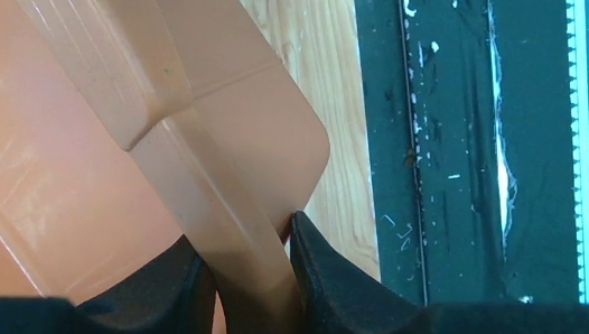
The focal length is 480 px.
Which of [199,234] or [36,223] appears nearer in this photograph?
[199,234]

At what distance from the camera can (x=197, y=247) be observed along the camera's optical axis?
101mm

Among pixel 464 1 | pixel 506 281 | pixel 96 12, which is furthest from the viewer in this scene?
pixel 506 281

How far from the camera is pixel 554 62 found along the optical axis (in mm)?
380

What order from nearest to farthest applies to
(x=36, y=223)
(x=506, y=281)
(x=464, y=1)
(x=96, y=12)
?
(x=96, y=12) → (x=36, y=223) → (x=464, y=1) → (x=506, y=281)

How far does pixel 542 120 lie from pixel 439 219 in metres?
0.109

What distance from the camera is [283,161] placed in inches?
6.03

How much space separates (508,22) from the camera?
1.239 ft

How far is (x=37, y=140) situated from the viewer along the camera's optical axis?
0.917ft

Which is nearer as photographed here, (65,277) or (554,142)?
(65,277)

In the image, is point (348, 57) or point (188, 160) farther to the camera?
point (348, 57)

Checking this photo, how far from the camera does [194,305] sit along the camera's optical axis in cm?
8.7

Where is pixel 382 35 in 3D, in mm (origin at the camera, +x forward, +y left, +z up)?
(392, -69, 105)

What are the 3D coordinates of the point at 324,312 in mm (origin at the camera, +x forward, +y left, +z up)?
(74, -4, -22)

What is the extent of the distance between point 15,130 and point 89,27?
9.43 inches

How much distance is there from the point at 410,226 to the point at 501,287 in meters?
0.088

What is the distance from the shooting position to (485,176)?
400 mm

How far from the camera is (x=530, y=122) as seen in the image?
1.276ft

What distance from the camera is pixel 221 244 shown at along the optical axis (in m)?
0.099

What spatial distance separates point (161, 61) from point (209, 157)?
0.022 m

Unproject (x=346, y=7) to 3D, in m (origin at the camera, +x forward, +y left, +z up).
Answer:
(0.387, -0.041, 0.127)

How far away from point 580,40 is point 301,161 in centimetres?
31.5

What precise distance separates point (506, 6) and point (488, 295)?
23.2 centimetres
